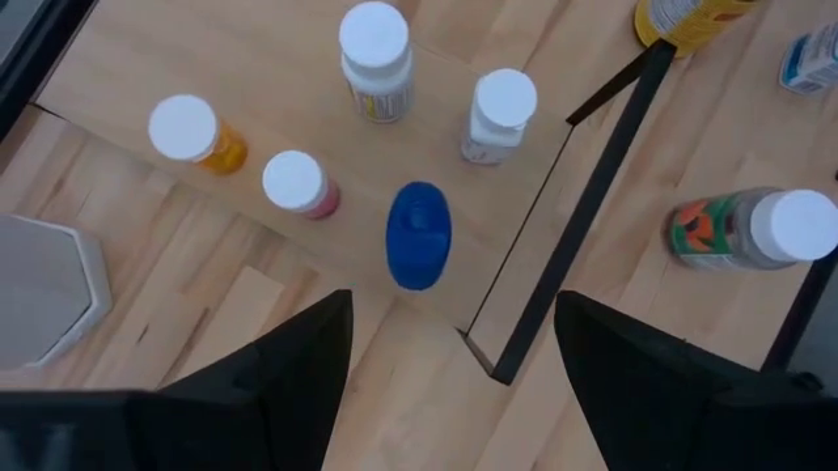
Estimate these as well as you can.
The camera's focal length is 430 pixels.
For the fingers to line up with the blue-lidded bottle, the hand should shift 1.2 cm left.
